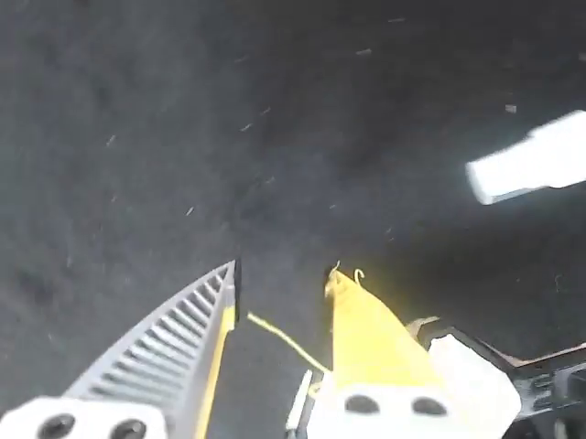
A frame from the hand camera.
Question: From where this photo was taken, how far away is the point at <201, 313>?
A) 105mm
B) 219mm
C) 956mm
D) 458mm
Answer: A) 105mm

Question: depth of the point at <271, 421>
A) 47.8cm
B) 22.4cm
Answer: B) 22.4cm

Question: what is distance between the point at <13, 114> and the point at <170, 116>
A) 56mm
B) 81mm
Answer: A) 56mm

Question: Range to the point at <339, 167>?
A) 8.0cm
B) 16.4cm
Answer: B) 16.4cm

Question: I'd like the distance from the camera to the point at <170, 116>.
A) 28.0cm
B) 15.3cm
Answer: B) 15.3cm

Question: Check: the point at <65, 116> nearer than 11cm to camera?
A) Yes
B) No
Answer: B) No

